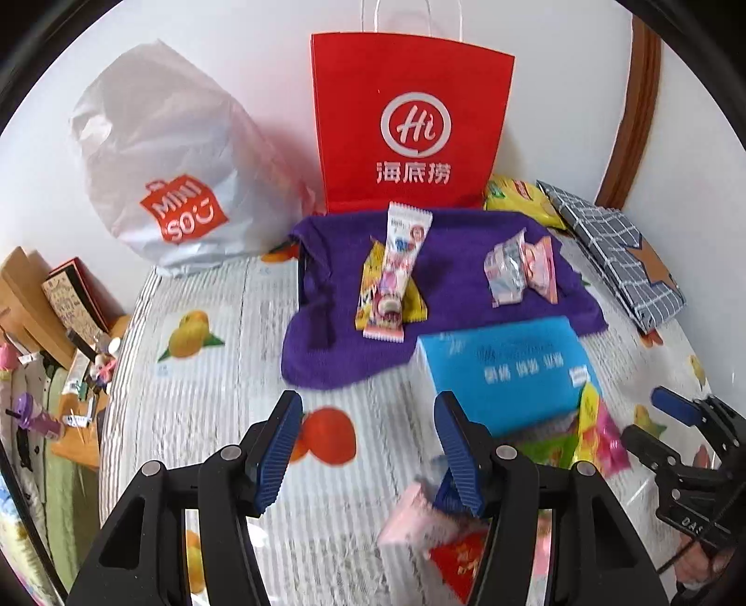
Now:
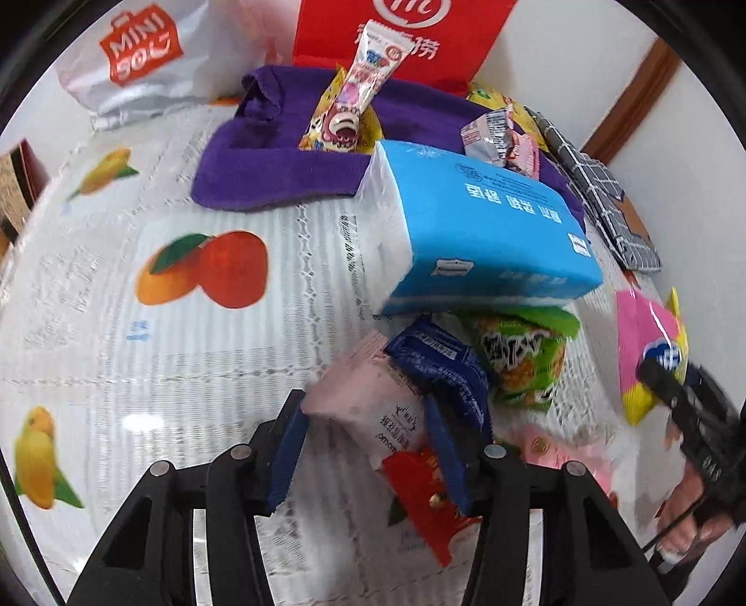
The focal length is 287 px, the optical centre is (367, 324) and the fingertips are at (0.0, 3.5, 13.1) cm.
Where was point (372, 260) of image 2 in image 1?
[424, 424]
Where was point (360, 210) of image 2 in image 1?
[412, 379]
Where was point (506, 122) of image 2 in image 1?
[519, 249]
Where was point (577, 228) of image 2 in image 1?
[580, 351]
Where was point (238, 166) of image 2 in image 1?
[317, 365]
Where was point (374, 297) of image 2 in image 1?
[428, 449]
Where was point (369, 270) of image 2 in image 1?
[423, 429]
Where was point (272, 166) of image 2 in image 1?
[344, 363]
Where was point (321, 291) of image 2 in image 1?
[393, 446]
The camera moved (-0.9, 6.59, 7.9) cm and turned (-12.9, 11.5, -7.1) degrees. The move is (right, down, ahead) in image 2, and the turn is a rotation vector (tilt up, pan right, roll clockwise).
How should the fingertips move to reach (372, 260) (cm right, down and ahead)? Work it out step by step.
Match in image 1: (424, 424)
Lens distortion: too large to triangulate
Depth ≈ 14.9 cm
Right of the camera = (x - centre x) · depth / focal length = (372 - 367) · 14.9 / 287 = 0.3 cm
Down from the camera = (y - centre y) · depth / focal length = (260 - 324) · 14.9 / 287 = -3.3 cm
From the fingertips = (right, down, depth) - fingertips = (0.3, -3.3, 14.9) - (0.0, 3.5, 13.1) = (0.3, -6.8, 1.8) cm
Between the fingers? no
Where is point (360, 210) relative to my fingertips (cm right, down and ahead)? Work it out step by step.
Match in image 1: (412, 379)
Lens distortion: too large to triangulate
Depth ≈ 16.8 cm
Right of the camera ≈ -0.5 cm
Down from the camera ≈ -7.0 cm
From the fingertips = (right, down, depth) - fingertips = (-0.5, -7.0, 16.8) - (0.0, 3.5, 13.1) = (-0.5, -10.5, 3.7) cm
Between the fingers? no
